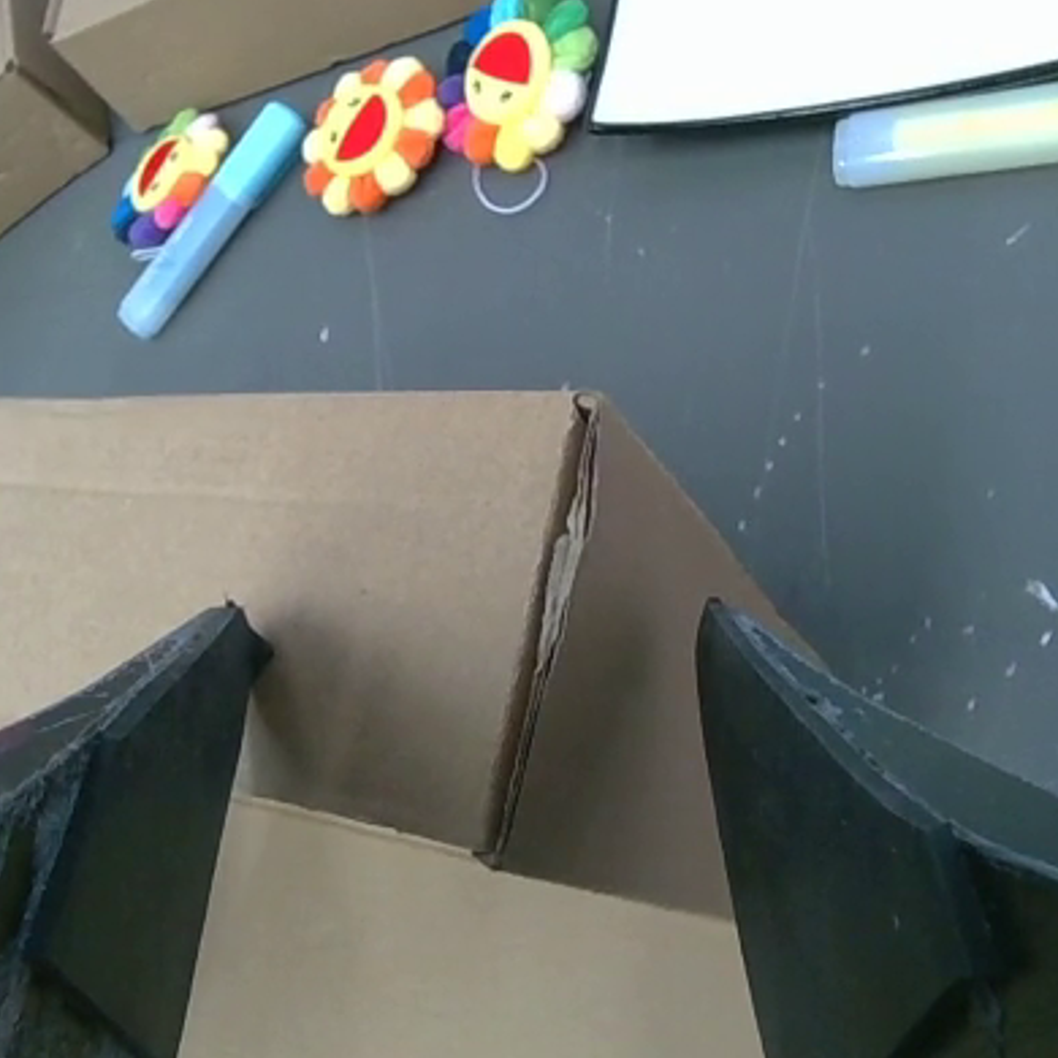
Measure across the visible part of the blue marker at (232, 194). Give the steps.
Real size ~ 11.8 cm
Endpoints: (130, 331), (295, 112)
Apparent size = sqrt((295 - 130)**2 + (331 - 112)**2) = 274 px
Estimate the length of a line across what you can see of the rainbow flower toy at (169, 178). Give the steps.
Real size ~ 7.1 cm
Endpoints: (126, 243), (212, 115)
Apparent size = sqrt((212 - 126)**2 + (243 - 115)**2) = 154 px
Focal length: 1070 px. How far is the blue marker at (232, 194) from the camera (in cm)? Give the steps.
Distance = focal length * real size / apparent size = 1070 * 11.8 / 274 = 46.1 cm
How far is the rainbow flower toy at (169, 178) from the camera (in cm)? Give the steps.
Distance = focal length * real size / apparent size = 1070 * 7.1 / 154 = 49.3 cm
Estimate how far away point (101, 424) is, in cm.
17.9
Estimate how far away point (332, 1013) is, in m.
0.320
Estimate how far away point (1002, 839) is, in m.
0.074
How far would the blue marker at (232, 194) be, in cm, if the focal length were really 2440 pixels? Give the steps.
Distance = focal length * real size / apparent size = 2440 * 11.8 / 274 = 105.1 cm
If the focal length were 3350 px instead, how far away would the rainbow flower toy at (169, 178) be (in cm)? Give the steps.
Distance = focal length * real size / apparent size = 3350 * 7.1 / 154 = 154.4 cm
